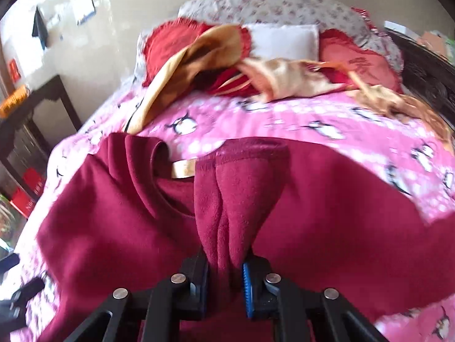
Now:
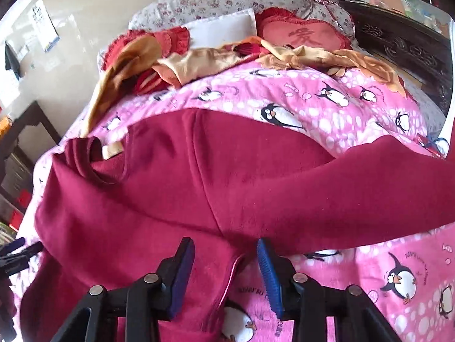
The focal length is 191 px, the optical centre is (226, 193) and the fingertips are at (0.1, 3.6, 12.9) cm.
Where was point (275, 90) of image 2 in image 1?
[384, 143]
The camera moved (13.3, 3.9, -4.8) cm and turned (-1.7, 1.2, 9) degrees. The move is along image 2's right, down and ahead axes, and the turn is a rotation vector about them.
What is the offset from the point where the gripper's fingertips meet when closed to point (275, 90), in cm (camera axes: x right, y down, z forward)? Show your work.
In image 1: (384, 143)
Lens distortion: too large to triangulate
Depth by eye: about 24.4 cm
Right of the camera: about 7.1 cm
Down from the camera: about -15.2 cm
Offset = (right, down, depth) - fingertips = (7.1, -15.2, 24.4) - (0.1, 3.6, 12.9) = (7.0, -18.8, 11.5) cm
Between the fingers? no
